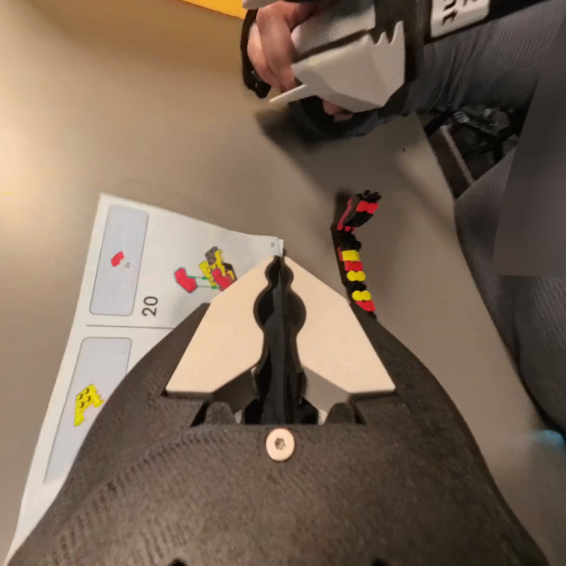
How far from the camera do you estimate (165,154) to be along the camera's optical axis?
15.1 cm

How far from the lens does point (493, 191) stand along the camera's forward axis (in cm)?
25.9

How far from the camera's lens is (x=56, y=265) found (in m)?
0.11

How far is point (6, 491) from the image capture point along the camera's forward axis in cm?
8.4

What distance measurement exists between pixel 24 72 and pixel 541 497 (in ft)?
1.59

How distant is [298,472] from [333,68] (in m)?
0.11

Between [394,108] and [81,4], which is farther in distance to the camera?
[81,4]

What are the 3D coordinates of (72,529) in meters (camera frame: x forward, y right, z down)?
(0.040, -0.036, 0.041)

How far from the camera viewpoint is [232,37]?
21.5 cm

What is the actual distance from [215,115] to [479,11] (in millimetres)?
172

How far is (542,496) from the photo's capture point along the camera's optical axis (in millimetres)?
211

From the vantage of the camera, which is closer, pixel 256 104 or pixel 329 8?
pixel 329 8

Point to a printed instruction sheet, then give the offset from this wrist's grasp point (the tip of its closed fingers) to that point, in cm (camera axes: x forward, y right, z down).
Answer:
(128, 275), offset (-3.2, -7.8, 1.1)

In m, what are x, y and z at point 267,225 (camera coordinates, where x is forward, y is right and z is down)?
(0.170, -0.011, -0.041)

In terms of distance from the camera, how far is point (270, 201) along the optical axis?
0.582 ft

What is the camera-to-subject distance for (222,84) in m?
0.19

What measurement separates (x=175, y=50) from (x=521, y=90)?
359 millimetres

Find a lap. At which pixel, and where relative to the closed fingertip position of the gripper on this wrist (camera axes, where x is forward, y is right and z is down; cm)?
(505, 306), offset (9.8, 23.4, 4.0)
